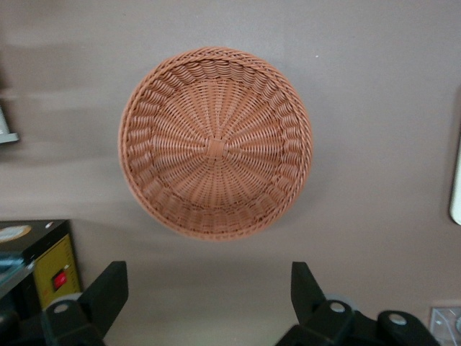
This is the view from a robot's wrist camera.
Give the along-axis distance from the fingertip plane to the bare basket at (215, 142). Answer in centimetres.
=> About 31 centimetres.
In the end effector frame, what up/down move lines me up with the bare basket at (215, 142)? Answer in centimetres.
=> 6 centimetres up.
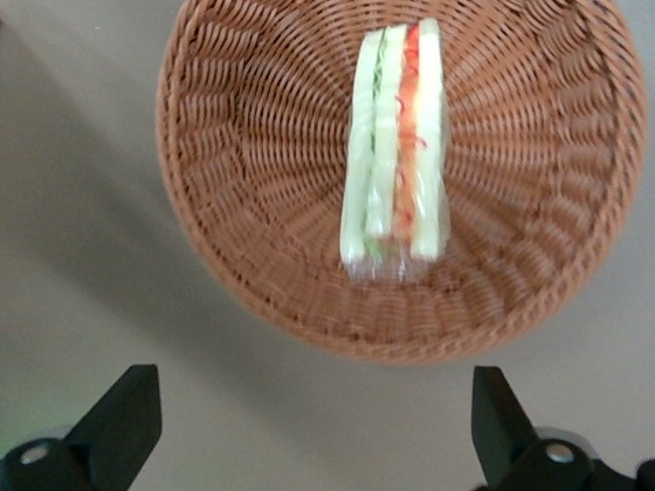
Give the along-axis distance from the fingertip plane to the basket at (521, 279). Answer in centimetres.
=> About 18 centimetres.
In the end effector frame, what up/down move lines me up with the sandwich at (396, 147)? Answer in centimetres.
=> 6 centimetres up.
